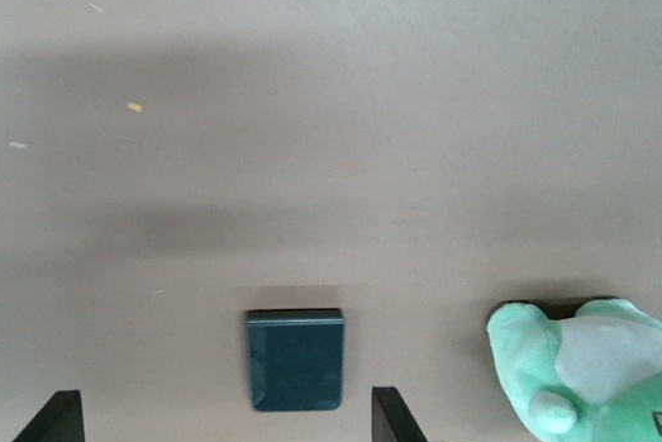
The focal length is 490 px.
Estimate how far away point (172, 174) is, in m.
0.326
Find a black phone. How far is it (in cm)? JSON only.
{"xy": [295, 359], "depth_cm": 36.3}
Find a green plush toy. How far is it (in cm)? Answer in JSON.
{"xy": [586, 381], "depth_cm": 27.2}
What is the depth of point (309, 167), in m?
0.322
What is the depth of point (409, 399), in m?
0.390
